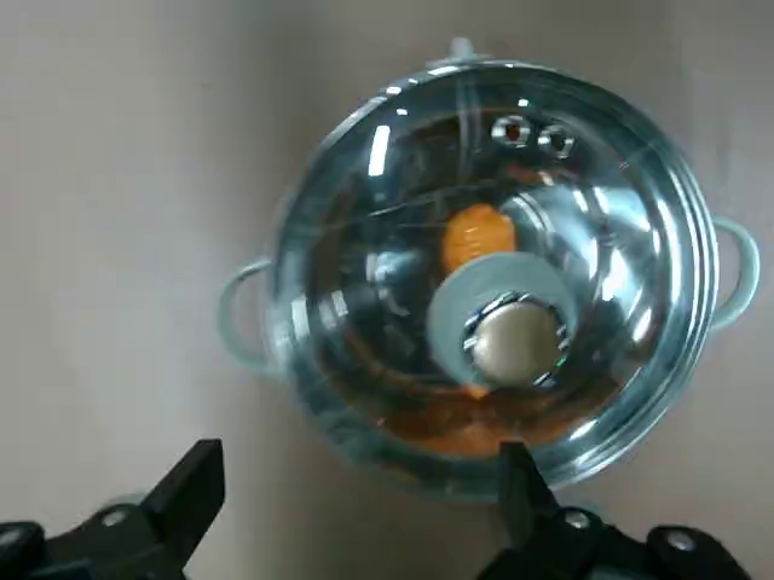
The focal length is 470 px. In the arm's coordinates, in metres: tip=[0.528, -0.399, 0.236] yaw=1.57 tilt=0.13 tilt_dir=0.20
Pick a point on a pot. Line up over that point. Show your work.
Pot: at (490, 272)
Going straight down, the gripper lands at: (374, 307)
Offset right in the picture ~ 0.054 m
Offset up in the picture ~ 0.046 m
Picture right, in the arm's axes = (cos(yaw), sin(yaw)) = (cos(1.57), sin(1.57)) = (0.001, 1.000)
Picture up, in the arm's axes = (-sin(yaw), cos(yaw)) = (-1.000, 0.001)
Move = offset right * picture right + offset up * picture up = 0.054 * (0.001, 1.000) + 0.046 * (-1.000, 0.001) = (-0.046, 0.054) m
New position = tip + move = (0.528, -0.399) + (-0.046, 0.054) = (0.482, -0.345) m
Distance to move = sqrt((-0.046)**2 + 0.054**2) = 0.071 m
Lined up before the move (within 0.02 m)? 0.071 >= 0.02, so no
